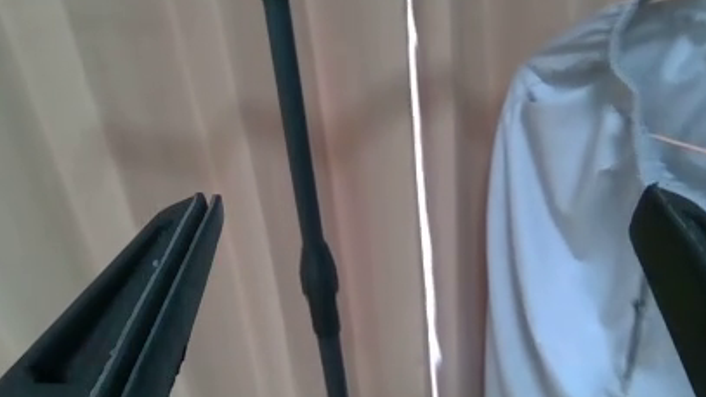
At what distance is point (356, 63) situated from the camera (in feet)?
1.705

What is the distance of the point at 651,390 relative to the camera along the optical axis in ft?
1.370

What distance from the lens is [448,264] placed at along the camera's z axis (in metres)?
0.582

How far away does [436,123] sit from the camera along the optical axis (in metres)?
0.530

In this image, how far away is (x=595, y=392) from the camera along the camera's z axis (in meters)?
0.447

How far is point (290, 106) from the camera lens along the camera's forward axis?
303mm

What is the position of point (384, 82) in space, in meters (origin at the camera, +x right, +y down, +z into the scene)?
(0.029, -0.107, 0.523)

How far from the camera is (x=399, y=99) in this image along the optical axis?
1.728ft

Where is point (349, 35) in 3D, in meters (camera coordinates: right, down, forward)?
(-0.003, -0.145, 0.510)

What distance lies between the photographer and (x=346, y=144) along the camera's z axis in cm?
55.1

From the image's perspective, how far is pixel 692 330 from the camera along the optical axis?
111mm
